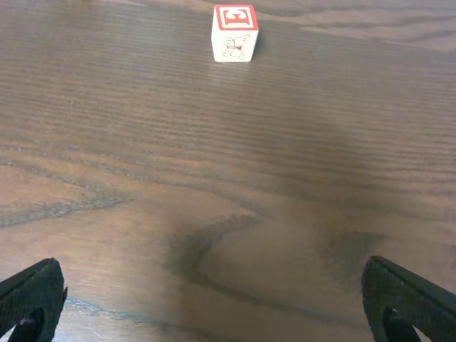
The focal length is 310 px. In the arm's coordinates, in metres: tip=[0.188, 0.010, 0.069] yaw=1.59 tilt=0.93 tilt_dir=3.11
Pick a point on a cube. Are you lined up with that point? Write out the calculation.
Cube: pixel (235, 31)
Where the gripper would land if lowered straight down: (198, 305)
Error right in the image: about 0.020 m
Error up in the image: about 0.180 m
Image right, in the arm's axes = (cos(yaw), sin(yaw)) = (cos(1.59), sin(1.59)) = (-0.019, 1.000)
Image up, in the arm's axes = (-sin(yaw), cos(yaw)) = (-1.000, -0.019)
Move = error right * image right + error up * image up = 0.020 * (-0.019, 1.000) + 0.180 * (-1.000, -0.019) = (-0.180, 0.017) m
New position = tip + move = (0.188, 0.010) + (-0.180, 0.017) = (0.008, 0.027) m
Distance to move = sqrt((-0.180)^2 + 0.017^2) = 0.181 m
Lined up (within 0.02 m)? 0.181 >= 0.02, so no
